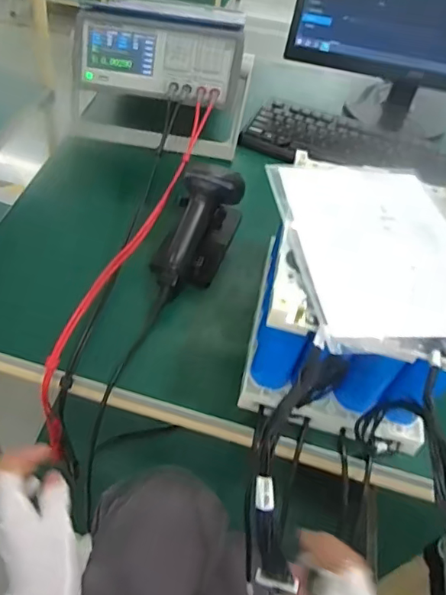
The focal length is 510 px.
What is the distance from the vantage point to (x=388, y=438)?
52.6cm

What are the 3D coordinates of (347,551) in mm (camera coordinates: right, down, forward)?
(99, 207, 458)

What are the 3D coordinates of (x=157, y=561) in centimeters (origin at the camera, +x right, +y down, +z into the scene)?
(-6.9, 26.2, 53.0)

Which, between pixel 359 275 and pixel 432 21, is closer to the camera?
pixel 359 275

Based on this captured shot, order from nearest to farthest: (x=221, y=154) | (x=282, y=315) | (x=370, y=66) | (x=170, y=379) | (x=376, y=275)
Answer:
(x=282, y=315), (x=376, y=275), (x=170, y=379), (x=221, y=154), (x=370, y=66)

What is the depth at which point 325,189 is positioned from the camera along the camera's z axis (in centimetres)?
52.3

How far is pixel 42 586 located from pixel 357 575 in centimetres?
25.3

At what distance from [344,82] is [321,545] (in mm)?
843

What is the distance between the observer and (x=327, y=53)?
2.850ft

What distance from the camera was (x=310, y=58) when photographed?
2.892 feet

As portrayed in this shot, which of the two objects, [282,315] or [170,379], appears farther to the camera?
[170,379]

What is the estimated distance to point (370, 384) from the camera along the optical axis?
50.4 centimetres

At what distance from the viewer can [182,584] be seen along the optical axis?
549 millimetres

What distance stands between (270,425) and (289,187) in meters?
0.241

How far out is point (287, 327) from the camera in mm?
428

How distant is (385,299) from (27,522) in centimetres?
35.4

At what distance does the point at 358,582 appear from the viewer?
1.438 feet

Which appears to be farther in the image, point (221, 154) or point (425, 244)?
point (221, 154)

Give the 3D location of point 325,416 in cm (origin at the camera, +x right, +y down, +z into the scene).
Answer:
(9.7, 11.5, 53.3)

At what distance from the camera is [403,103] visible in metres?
0.927

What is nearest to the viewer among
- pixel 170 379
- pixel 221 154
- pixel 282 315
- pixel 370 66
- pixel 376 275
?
pixel 282 315

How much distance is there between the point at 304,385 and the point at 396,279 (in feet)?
0.433

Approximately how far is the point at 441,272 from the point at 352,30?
0.558 meters
